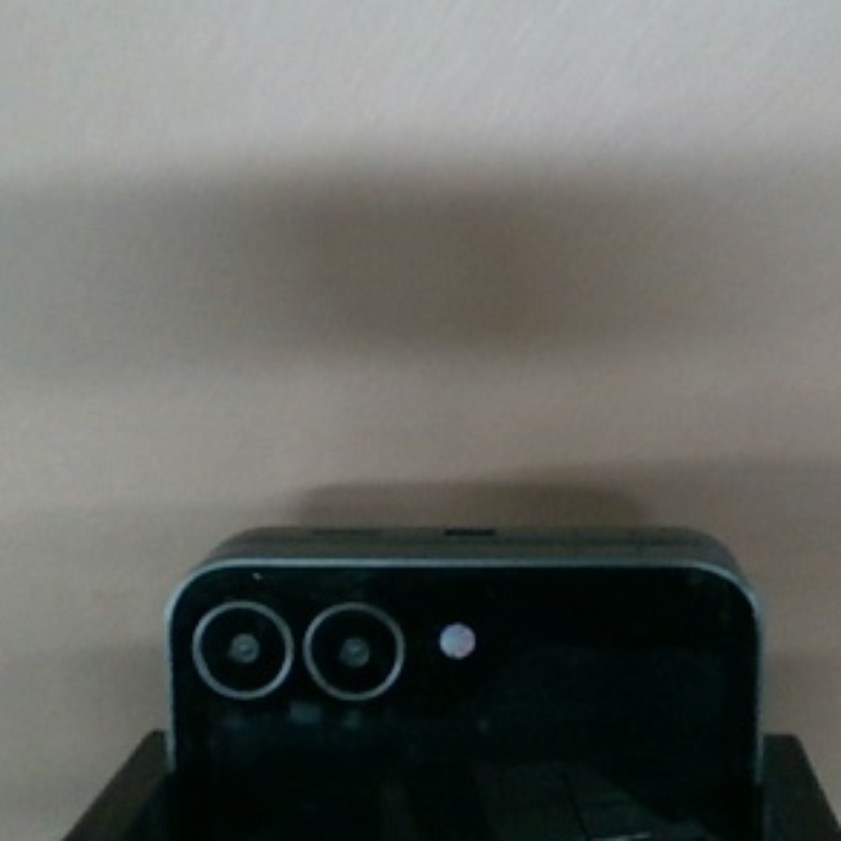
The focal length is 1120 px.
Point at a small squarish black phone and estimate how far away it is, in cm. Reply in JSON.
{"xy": [465, 744], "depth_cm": 13.3}
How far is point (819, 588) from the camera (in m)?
0.178
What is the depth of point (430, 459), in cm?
17.2
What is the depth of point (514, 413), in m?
0.171
